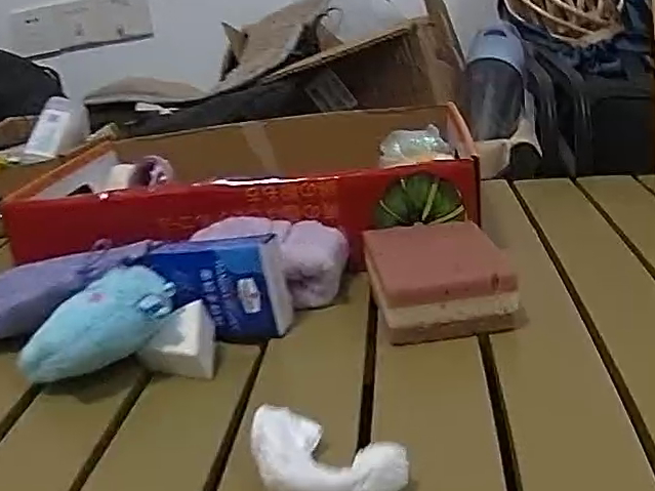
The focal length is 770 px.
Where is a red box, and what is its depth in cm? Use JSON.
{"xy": [224, 212], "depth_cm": 48.3}
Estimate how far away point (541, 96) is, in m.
0.63
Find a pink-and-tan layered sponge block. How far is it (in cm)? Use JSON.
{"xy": [440, 279], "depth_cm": 37.5}
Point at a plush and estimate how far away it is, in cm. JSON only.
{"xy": [91, 330], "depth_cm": 37.3}
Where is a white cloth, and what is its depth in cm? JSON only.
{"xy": [330, 488], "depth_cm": 26.8}
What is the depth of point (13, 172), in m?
0.70
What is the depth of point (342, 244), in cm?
45.7
